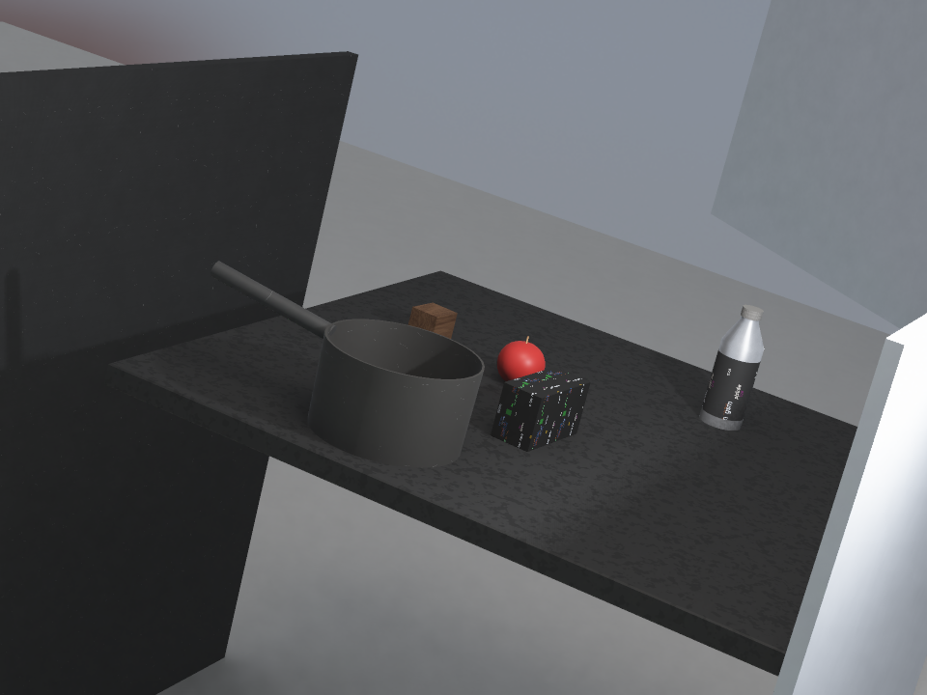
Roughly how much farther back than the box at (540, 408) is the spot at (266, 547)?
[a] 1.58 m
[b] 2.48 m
a
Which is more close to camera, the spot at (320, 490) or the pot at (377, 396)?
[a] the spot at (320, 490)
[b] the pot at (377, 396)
b
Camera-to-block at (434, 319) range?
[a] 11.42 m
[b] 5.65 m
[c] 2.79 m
c
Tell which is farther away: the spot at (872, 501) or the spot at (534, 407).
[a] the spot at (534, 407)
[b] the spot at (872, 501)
a
